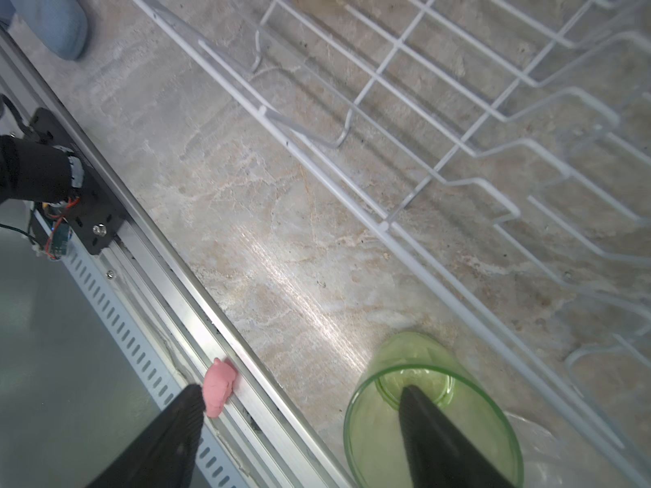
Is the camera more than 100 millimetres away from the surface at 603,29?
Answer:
yes
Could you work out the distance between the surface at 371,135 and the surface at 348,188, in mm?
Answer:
~46 millimetres
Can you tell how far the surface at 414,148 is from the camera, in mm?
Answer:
~227 millimetres
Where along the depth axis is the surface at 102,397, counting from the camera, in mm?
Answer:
~312 millimetres
